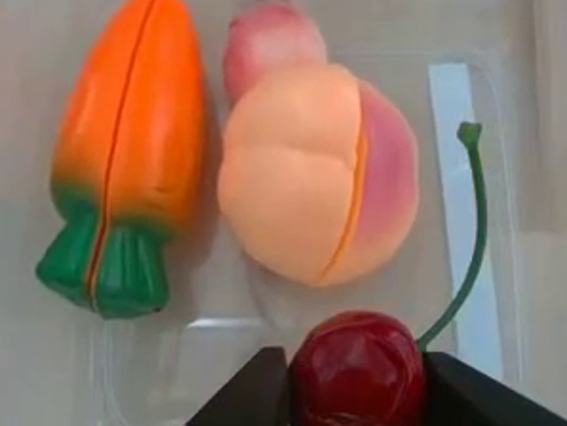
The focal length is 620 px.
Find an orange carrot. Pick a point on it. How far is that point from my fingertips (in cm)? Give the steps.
Where the fingertips would meet: at (344, 376), depth ≈ 10.9 cm
Orange carrot: at (128, 135), depth ≈ 15.2 cm
Ahead = object depth - fingertip depth = 15.2 - 10.9 = 4.3 cm
Right of the fingertips ≈ -4.9 cm
Down from the fingertips ≈ -5.2 cm
Straight-line distance = sqrt(ahead^2 + right^2 + down^2) = sqrt(4.3^2 + (-4.9)^2 + (-5.2)^2) = 8.3 cm
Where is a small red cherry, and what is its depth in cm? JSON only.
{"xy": [358, 385], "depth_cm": 9.9}
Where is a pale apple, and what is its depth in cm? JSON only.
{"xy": [318, 174], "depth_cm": 13.9}
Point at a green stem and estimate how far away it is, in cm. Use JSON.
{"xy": [482, 231], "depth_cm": 18.2}
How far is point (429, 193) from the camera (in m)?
0.18
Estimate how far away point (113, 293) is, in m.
0.15
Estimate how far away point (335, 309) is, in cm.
17.8
